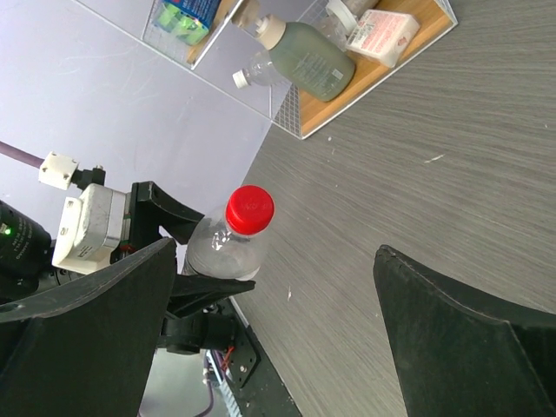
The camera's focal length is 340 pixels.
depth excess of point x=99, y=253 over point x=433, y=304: 13.2 cm
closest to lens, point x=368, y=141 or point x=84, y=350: point x=84, y=350
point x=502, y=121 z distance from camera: 36.0 cm
